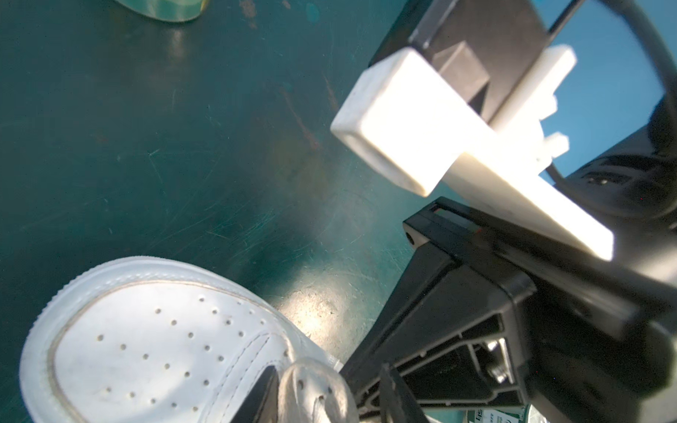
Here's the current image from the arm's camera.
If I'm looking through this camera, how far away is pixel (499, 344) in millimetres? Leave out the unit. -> 92
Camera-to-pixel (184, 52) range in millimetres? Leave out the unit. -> 167
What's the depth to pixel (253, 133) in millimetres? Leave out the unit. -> 186
